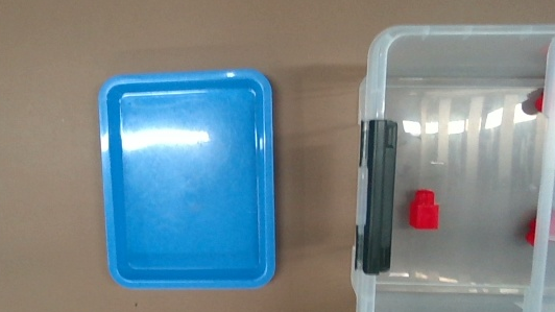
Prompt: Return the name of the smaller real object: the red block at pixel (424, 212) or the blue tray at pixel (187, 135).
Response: the red block

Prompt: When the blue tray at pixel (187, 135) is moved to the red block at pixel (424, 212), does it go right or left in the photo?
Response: right

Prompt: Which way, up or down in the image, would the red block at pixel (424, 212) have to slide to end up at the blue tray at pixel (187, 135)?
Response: up

